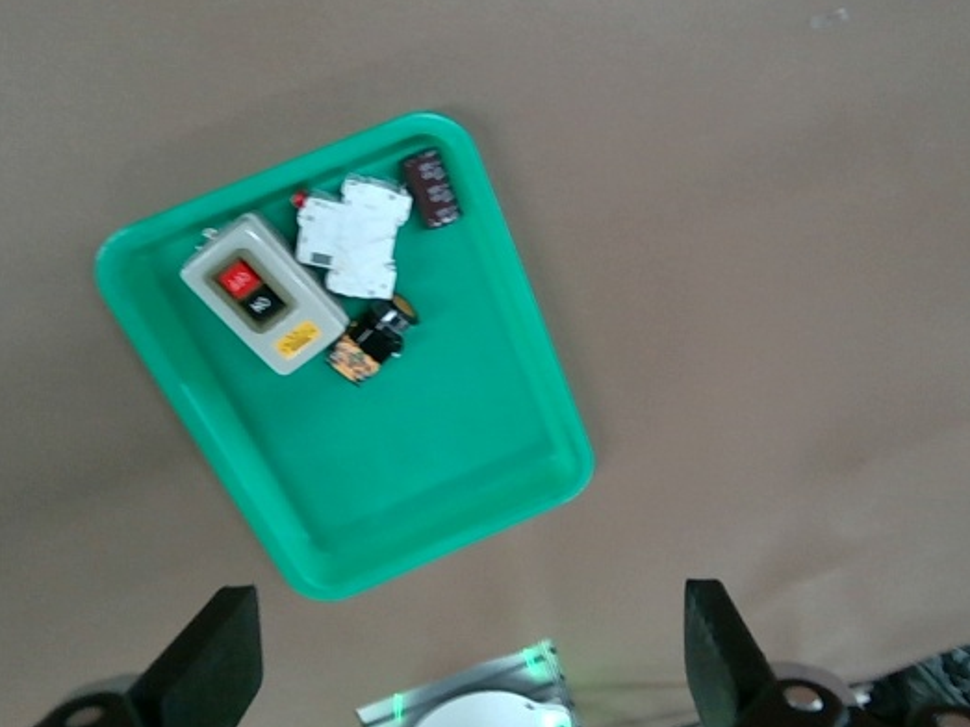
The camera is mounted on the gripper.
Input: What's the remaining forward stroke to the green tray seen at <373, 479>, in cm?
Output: About 41.2 cm along the axis.
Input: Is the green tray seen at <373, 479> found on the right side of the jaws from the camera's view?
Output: no
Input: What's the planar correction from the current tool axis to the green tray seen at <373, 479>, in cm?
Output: It's 11.1 cm left and 10.0 cm down.
